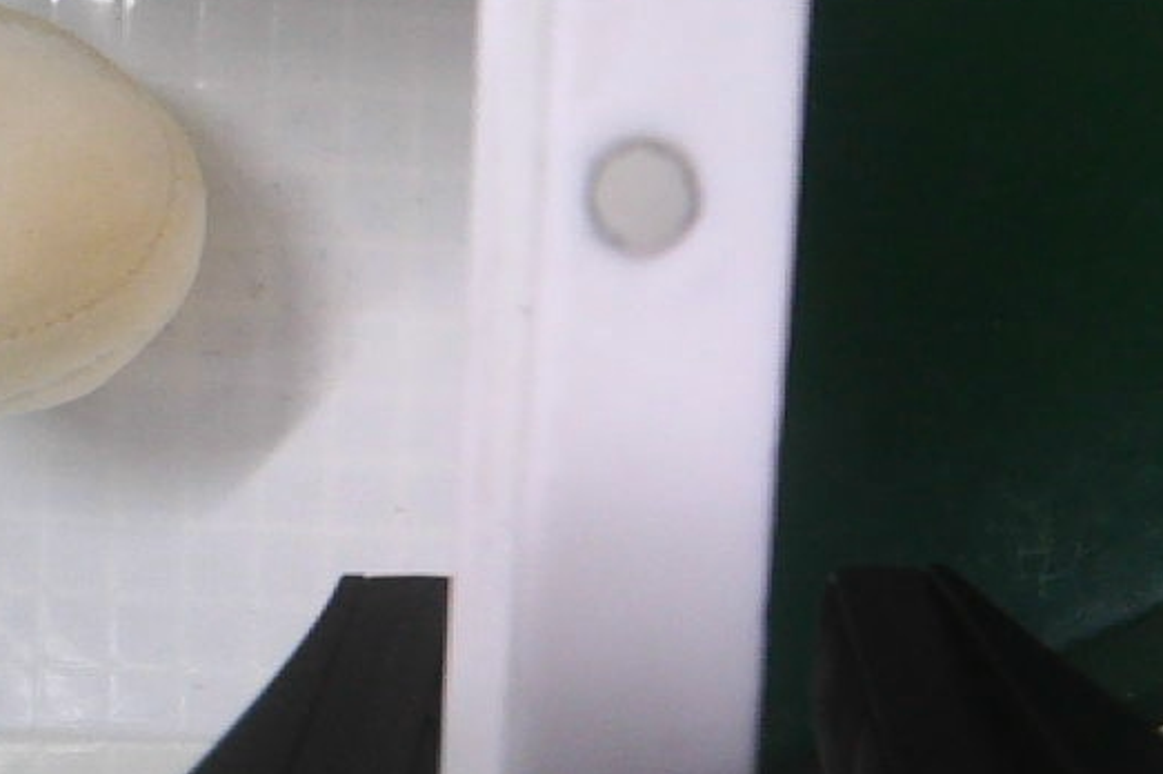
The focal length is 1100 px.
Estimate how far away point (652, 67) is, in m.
0.06
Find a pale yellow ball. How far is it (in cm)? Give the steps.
Pixel: (47, 219)
Endpoints: (72, 36), (72, 399)
Span in pixels = 399 - 36 = 363 px
True span ≈ 7.5 cm
Depth = focal length · true span / span in pixels = 1100 · 7.5 / 363 = 22.7 cm
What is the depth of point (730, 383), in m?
0.06
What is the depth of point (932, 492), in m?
0.28
